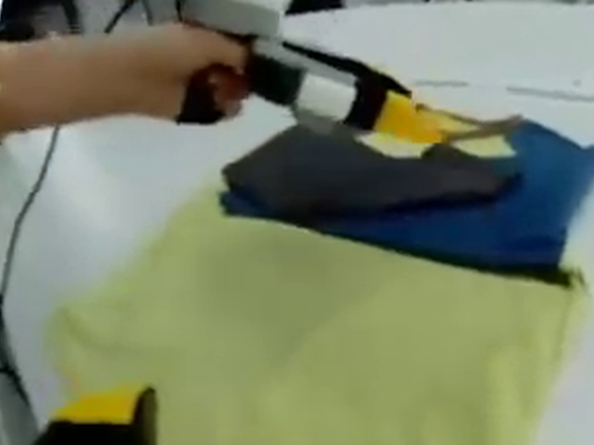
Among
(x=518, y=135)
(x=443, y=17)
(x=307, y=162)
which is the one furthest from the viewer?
(x=443, y=17)

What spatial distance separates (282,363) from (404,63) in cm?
54.5

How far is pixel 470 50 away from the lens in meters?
0.623

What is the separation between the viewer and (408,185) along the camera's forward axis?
0.344 meters

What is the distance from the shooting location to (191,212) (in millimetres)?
426

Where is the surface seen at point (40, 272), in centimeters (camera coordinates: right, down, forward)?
(-29.6, 5.9, 43.2)

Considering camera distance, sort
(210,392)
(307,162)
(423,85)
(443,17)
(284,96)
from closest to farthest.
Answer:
(210,392)
(284,96)
(307,162)
(423,85)
(443,17)

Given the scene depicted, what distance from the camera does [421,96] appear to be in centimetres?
50.9

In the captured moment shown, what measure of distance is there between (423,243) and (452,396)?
11.9 cm

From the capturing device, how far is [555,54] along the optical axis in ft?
1.708

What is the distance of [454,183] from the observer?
12.82 inches

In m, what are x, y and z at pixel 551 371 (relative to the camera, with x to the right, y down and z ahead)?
(0.120, 0.076, 0.178)

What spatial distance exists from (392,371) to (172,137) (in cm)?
53.9

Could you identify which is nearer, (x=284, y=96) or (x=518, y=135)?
(x=284, y=96)

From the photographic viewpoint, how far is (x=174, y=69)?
24.7 centimetres

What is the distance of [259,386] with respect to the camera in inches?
9.23

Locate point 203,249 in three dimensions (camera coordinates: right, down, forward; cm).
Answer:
(-8.0, 2.3, 36.5)

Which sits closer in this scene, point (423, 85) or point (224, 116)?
point (224, 116)

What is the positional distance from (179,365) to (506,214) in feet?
0.796

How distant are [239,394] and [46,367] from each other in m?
0.186

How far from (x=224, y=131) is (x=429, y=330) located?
0.449m

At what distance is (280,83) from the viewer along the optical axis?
262 mm

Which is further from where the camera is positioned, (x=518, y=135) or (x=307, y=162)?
(x=307, y=162)
